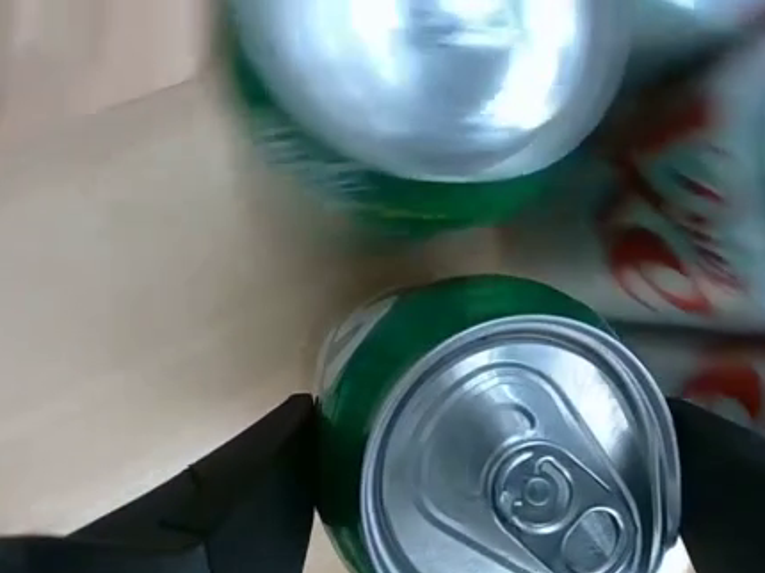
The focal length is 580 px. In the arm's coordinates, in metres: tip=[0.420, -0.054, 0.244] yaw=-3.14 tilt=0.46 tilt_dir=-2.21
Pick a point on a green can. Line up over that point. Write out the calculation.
Green can: at (511, 472)
Going straight down, the gripper lands at: (505, 418)
Offset right in the picture ~ -0.008 m
Offset up in the picture ~ -0.004 m
Picture right, in the arm's axes = (cos(yaw), sin(yaw)) = (cos(-3.14), sin(-3.14)) = (-1.000, -0.002)
Picture up, in the arm's axes = (-sin(yaw), cos(yaw)) = (0.002, -1.000)
Move = offset right * picture right + offset up * picture up = -0.008 * (-1.000, -0.002) + (-0.004) * (0.002, -1.000) = (0.008, 0.004) m
Goal = tip + move = (0.420, -0.054) + (0.008, 0.004) = (0.428, -0.050) m
Distance to move = sqrt(0.008**2 + 0.004**2) = 0.009 m
Lined up to begin with (within 0.02 m)? 0.009 < 0.02, so yes
